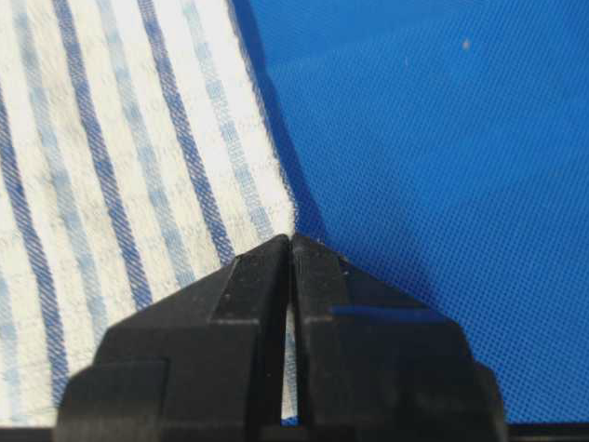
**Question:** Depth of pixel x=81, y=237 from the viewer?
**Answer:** 176 mm

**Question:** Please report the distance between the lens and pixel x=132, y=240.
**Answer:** 176 mm

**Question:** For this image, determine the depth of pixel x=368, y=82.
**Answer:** 181 mm

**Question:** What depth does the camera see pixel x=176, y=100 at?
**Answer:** 183 mm

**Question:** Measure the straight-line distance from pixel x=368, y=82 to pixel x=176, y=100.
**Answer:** 58 mm

